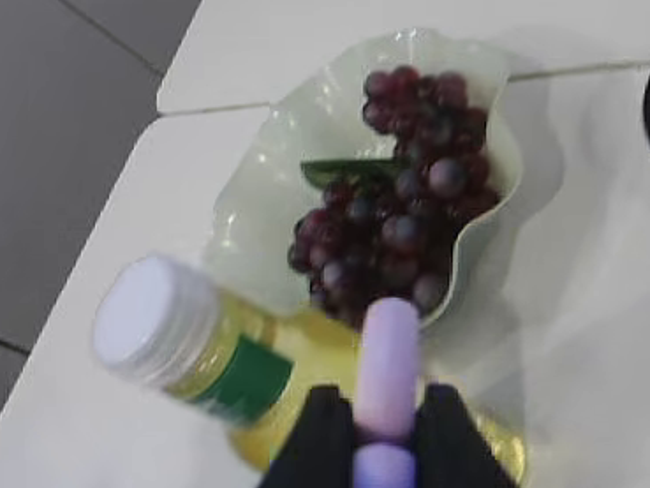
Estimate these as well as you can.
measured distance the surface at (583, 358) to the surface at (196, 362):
0.199m
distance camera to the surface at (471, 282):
0.470m
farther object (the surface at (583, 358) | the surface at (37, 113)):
the surface at (37, 113)
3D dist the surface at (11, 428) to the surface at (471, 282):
0.447m
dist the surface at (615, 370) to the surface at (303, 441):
0.319m
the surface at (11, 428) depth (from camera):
0.735m
